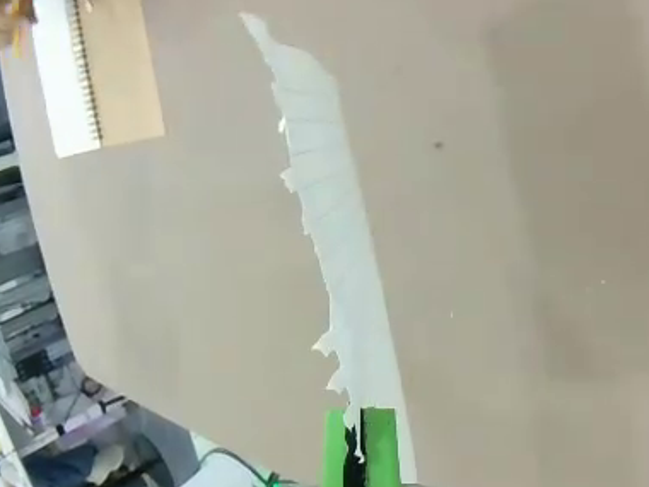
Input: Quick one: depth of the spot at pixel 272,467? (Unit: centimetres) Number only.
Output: 63.6
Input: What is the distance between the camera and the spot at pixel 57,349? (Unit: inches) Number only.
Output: 99.7
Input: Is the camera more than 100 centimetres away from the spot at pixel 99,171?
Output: Nope.
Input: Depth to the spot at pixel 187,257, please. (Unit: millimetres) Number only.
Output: 610
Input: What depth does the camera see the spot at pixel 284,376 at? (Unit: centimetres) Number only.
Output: 56.2
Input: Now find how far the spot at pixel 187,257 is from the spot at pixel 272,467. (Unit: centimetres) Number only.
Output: 24.1
